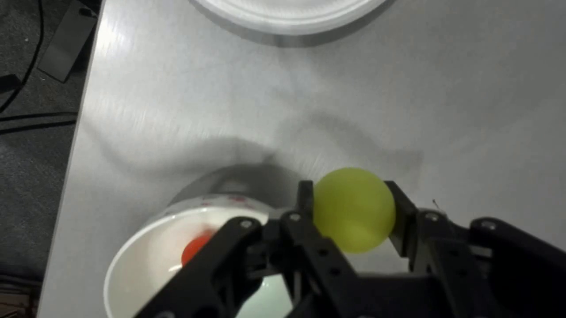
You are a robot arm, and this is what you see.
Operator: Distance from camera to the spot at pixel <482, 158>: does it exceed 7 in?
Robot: Yes.
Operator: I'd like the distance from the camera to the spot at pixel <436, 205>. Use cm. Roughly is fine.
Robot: Somewhere near 36 cm.
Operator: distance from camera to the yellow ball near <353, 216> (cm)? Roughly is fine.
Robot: That's 15 cm.
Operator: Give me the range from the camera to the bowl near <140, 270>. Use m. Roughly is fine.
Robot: Estimated at 0.28 m.
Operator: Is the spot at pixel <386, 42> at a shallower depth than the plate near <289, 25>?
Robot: No.
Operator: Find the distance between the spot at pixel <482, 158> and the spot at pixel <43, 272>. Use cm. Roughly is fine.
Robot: Just about 153 cm.
